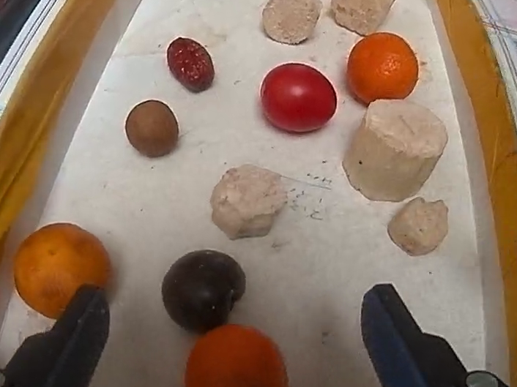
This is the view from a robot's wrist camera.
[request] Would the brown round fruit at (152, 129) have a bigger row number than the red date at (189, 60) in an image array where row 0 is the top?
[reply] Yes.
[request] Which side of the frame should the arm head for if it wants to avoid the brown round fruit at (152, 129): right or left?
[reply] Right.
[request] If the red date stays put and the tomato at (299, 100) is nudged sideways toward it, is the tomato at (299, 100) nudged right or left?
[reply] Left.
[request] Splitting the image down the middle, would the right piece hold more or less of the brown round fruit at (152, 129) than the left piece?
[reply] Less.
